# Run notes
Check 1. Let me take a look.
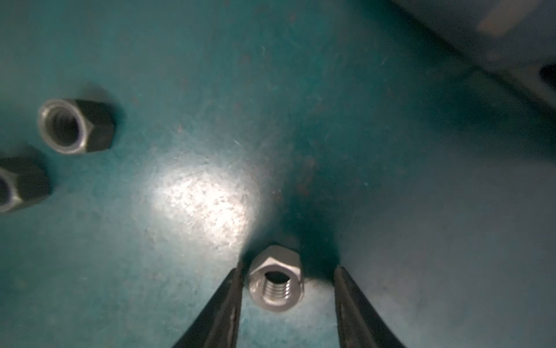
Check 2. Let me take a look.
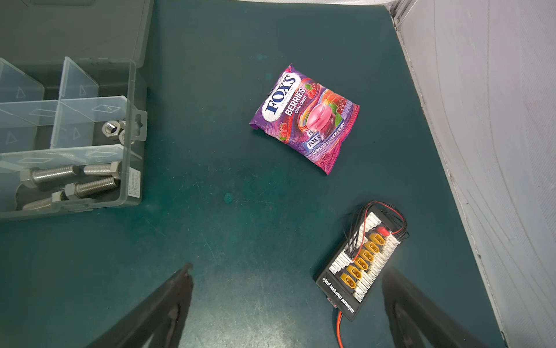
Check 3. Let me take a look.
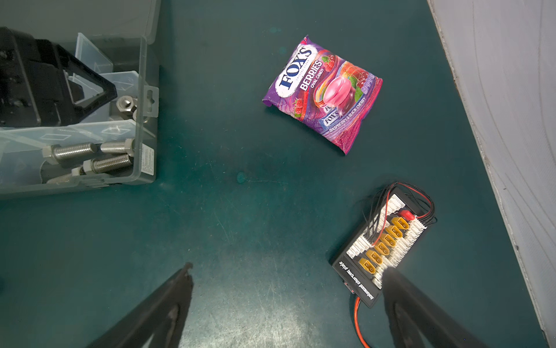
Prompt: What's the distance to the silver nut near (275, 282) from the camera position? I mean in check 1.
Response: 10 cm or so.

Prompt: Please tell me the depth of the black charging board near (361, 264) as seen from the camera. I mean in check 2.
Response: The camera is 27 cm from the black charging board near (361, 264).

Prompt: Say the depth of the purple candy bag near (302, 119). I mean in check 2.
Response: That's 31 cm.

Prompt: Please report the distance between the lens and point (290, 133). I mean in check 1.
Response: 9 cm from the camera.

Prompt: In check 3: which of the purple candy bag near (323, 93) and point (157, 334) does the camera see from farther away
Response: Looks like the purple candy bag near (323, 93).

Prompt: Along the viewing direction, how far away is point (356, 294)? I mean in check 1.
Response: Close to 7 cm.

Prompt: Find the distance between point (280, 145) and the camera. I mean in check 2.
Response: Depth: 33 cm.

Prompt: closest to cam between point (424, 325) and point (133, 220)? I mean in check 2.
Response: It's point (424, 325).

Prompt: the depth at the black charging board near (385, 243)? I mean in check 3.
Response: Looks like 26 cm.

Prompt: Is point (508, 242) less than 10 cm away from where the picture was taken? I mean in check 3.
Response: no

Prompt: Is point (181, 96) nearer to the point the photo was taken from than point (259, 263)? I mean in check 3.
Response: no

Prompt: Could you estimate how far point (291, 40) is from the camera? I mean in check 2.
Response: 39 cm.

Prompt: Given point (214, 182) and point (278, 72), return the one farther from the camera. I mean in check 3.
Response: Point (278, 72), it's more distant.

